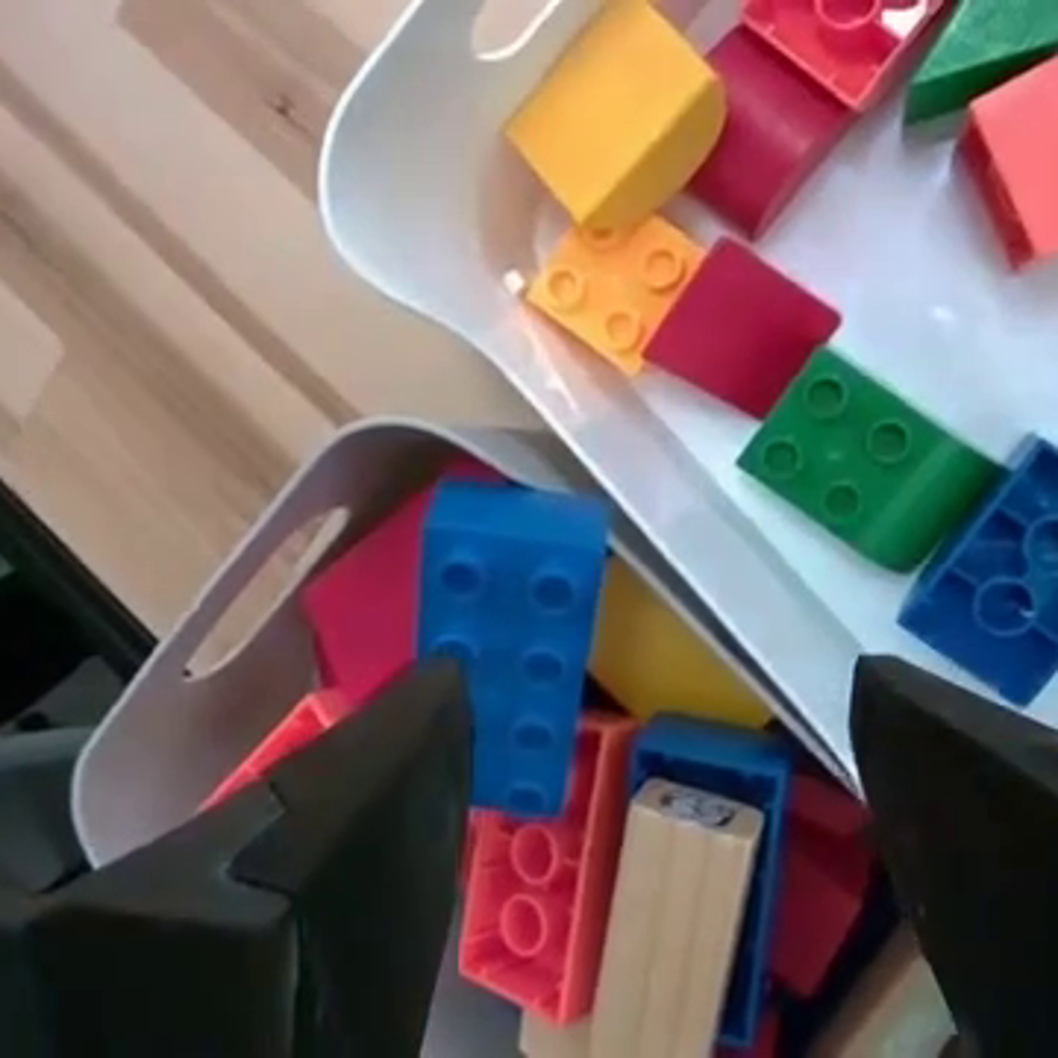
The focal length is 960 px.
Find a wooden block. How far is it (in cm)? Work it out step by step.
Position in the image: (689, 847)
Edges: (611, 912), (734, 941)
Size in the image = √((734 - 611)² + (941 - 912)²) = 126 px
Physical size ≈ 2.5 cm
Depth = focal length × physical size / size in the image = 960 × 2.5 / 126 = 19.0 cm
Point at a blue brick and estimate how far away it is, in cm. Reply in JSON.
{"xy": [703, 753], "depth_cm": 20.0}
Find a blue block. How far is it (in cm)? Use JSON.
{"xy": [1024, 583], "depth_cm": 19.9}
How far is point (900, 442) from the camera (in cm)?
20.6
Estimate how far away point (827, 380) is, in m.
0.20
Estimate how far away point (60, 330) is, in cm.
29.4
